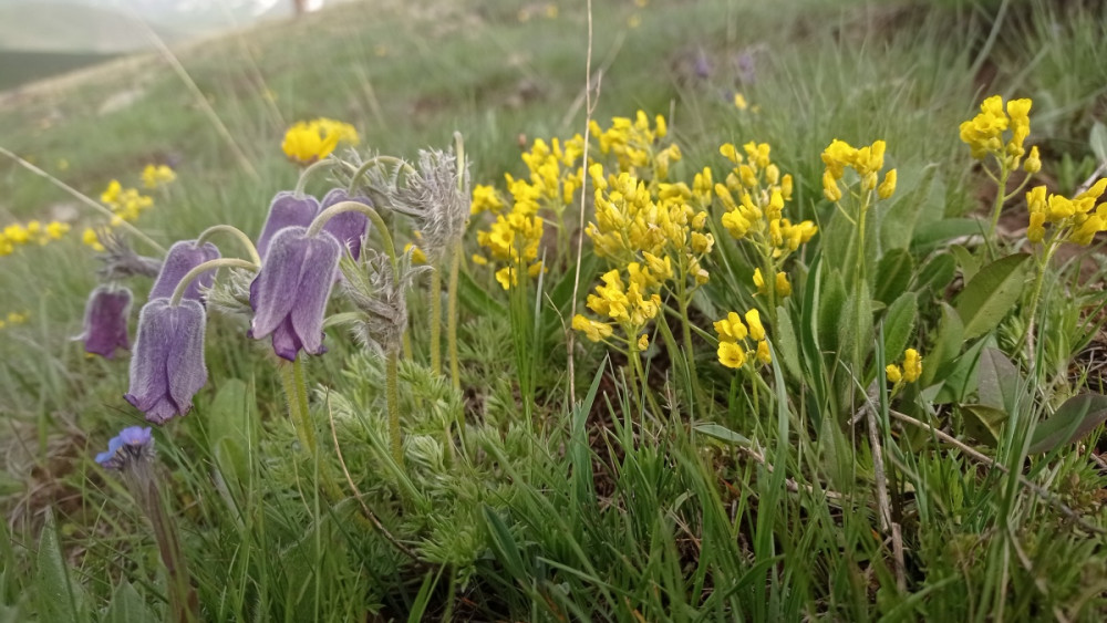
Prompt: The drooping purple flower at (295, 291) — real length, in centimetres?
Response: Approximately 3.1 cm

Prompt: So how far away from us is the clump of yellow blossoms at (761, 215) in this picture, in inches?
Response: Approximately 9.2 in

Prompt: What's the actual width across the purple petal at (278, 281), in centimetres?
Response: Approximately 1.0 cm

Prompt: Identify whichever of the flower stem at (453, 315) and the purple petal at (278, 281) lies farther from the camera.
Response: The flower stem

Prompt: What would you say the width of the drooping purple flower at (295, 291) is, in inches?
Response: Approximately 0.7 in

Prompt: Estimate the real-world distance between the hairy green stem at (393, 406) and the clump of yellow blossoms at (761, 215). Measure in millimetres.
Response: Approximately 114 mm

